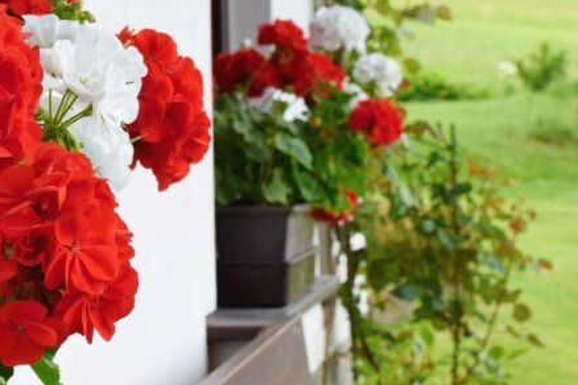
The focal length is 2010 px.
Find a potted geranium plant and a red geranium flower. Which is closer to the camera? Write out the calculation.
Potted geranium plant: pixel (293, 149), depth ≈ 331.2 cm
Red geranium flower: pixel (44, 256), depth ≈ 114.9 cm
Comparison: 114.9 < 331.2
Closer: red geranium flower
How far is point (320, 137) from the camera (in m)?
3.470
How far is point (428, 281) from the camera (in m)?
4.484
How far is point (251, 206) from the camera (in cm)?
333.0
